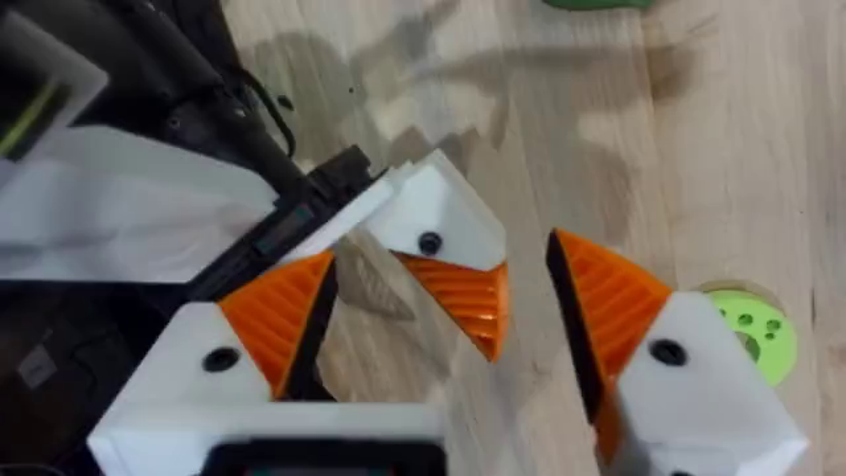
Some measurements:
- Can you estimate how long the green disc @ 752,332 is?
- 7.3 centimeters.
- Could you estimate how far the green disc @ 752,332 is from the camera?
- 35.2 centimeters.
